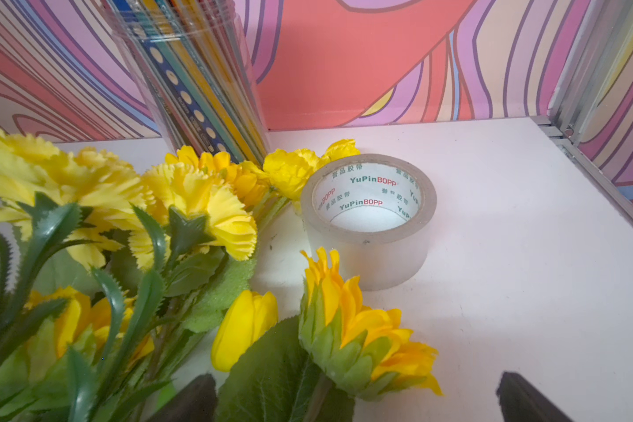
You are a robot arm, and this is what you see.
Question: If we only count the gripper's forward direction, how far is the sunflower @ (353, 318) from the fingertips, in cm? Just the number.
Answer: 3.5

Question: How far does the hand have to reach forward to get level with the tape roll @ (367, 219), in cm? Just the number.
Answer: 17.2

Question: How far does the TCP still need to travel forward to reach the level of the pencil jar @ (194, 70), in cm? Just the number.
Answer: 16.1

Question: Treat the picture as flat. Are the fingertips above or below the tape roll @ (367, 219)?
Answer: below

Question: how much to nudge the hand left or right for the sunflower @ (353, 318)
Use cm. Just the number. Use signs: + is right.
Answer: -0.4

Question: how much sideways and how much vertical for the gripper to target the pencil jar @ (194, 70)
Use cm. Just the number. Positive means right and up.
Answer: -11.5, 8.3

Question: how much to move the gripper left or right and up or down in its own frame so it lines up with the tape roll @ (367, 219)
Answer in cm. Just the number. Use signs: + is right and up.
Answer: 0.4, -2.7

